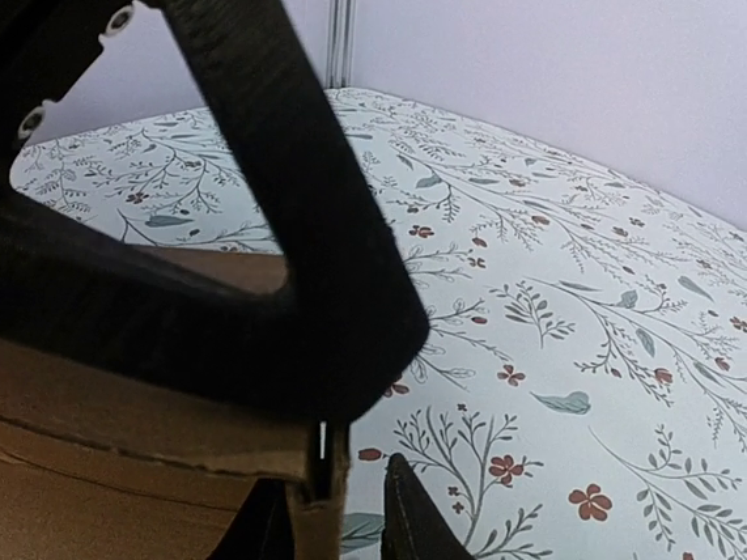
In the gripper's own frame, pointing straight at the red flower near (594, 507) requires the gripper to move down.
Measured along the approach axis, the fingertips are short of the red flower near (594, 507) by 0.7 centimeters.
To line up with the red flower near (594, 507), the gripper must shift right.
